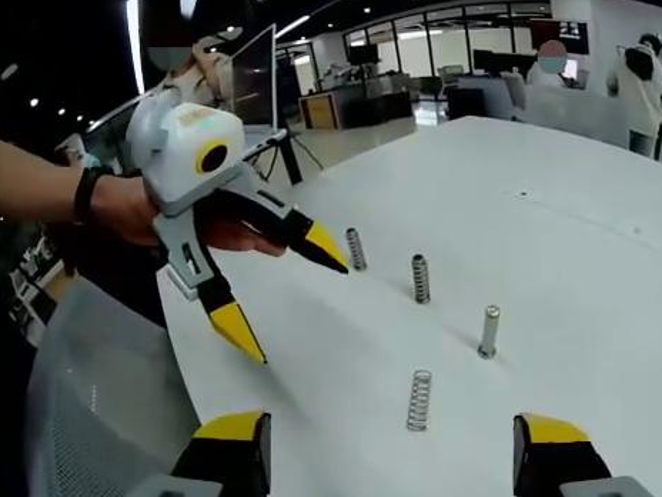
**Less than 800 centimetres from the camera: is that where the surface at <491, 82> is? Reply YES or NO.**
YES

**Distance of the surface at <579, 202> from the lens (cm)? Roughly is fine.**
Roughly 40 centimetres from the viewpoint.

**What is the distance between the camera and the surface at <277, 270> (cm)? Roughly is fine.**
I'd estimate 45 centimetres.

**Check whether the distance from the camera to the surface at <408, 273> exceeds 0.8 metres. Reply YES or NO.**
NO

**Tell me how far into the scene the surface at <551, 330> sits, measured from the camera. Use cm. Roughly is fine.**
Roughly 23 centimetres.

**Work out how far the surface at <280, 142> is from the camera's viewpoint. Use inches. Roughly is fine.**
It's roughly 24 inches from the lens.

